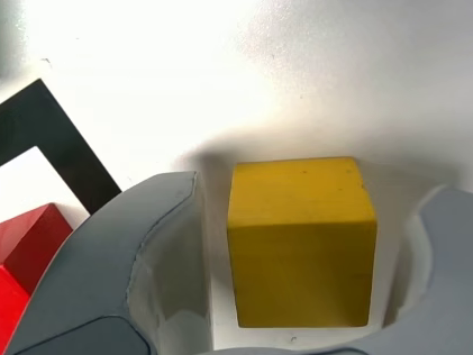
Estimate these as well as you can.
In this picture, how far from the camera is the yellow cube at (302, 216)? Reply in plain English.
The estimated depth of the yellow cube at (302, 216) from the camera is 116 mm.
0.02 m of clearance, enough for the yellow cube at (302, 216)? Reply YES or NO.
NO.
